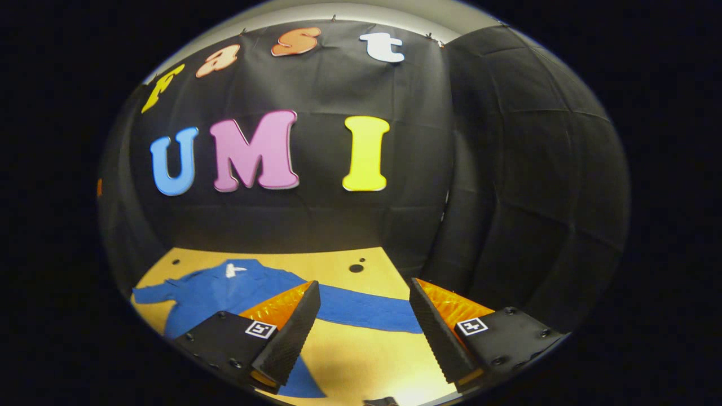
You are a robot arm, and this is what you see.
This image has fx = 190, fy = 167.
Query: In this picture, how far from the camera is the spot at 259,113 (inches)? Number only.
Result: 18.9
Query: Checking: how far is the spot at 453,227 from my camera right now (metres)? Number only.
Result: 0.736
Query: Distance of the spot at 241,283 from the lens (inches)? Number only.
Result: 18.6
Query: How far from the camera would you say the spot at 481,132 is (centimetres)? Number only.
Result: 56.6
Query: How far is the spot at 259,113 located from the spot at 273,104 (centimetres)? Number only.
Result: 6.1
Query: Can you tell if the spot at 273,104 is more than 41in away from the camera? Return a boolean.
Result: false
